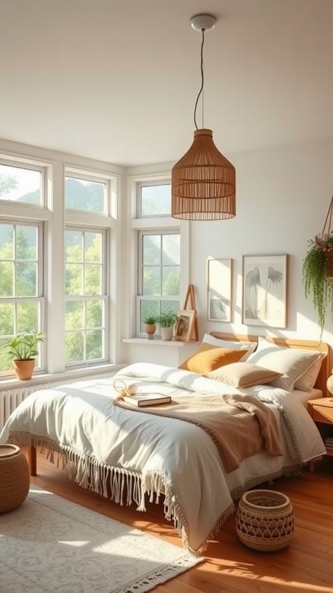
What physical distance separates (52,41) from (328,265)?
285 centimetres

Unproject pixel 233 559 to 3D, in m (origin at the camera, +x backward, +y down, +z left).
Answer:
(-3.25, 1.46, -0.38)

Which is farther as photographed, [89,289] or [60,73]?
[89,289]

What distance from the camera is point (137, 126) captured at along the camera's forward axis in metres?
4.88

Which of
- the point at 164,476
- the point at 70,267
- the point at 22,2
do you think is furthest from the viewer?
the point at 70,267

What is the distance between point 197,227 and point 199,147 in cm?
286

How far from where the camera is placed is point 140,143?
548 centimetres

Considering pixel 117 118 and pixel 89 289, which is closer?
pixel 117 118

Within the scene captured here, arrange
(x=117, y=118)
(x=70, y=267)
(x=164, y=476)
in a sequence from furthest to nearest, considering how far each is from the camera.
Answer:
(x=70, y=267) > (x=117, y=118) > (x=164, y=476)

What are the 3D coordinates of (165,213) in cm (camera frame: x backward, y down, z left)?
(-638, -90, 1)

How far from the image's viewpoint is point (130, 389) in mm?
4336

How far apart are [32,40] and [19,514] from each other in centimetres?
289

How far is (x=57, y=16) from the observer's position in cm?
286

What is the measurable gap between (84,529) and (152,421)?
0.77 m

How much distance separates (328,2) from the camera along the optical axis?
269cm

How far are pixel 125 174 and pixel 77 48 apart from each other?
3.31 meters

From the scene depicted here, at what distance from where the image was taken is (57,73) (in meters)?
3.63

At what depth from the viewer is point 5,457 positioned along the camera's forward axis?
12.6 feet

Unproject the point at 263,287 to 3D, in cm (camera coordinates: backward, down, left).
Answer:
(-557, -9, -93)

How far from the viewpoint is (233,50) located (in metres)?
3.25

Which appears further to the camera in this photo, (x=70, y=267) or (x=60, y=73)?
(x=70, y=267)

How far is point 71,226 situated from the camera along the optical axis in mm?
6141

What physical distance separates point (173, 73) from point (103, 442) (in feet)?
7.86
